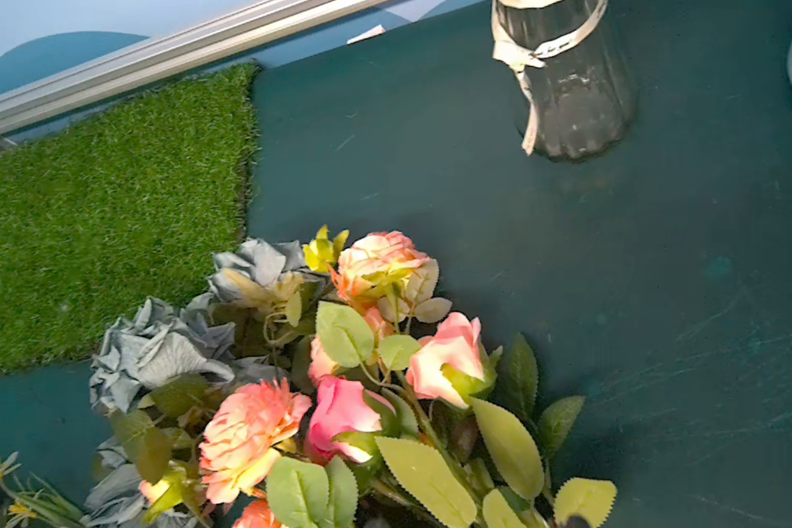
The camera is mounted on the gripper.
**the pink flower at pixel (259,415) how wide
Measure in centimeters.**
Roughly 4.7 cm

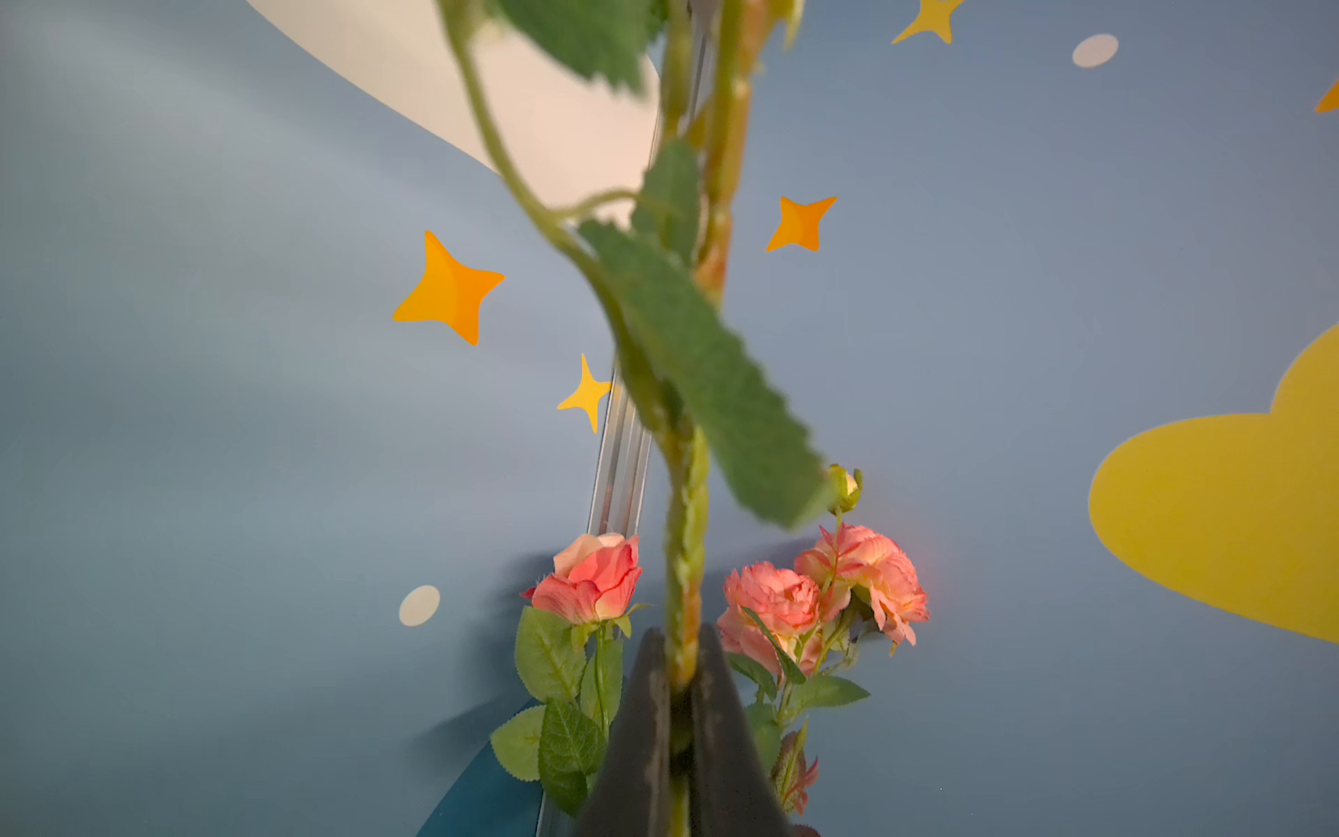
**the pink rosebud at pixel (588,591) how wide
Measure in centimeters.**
Roughly 6.7 cm

